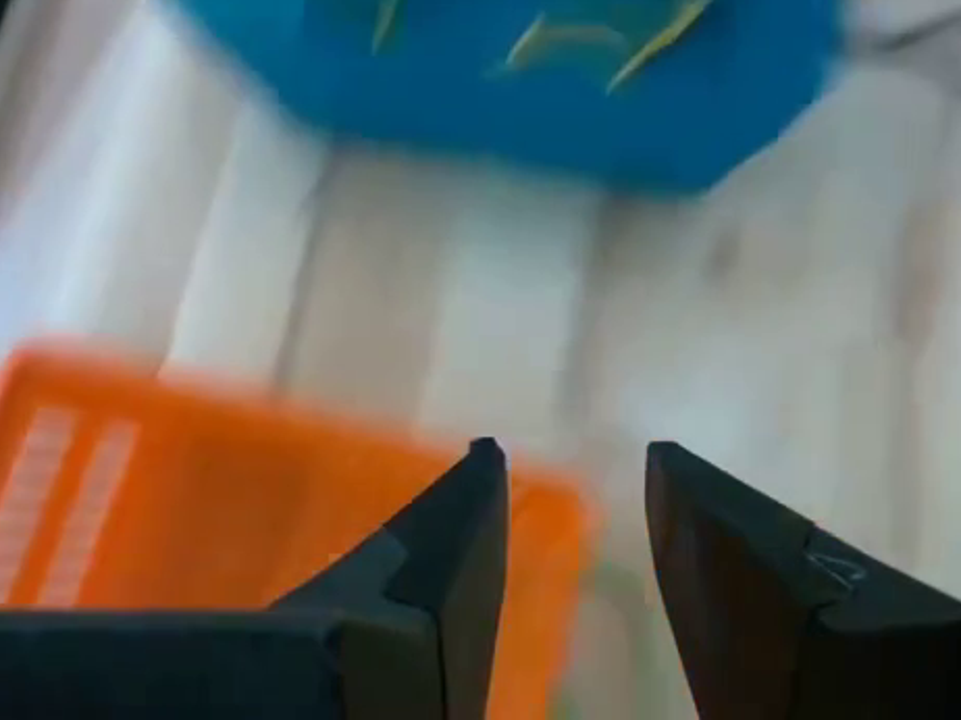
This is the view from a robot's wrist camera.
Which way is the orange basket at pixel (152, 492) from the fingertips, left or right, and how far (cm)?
Approximately 13 cm to the left.
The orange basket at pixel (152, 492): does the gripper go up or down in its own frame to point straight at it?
Move down.
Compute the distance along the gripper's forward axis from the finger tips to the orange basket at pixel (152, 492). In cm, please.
About 9 cm, forward only.
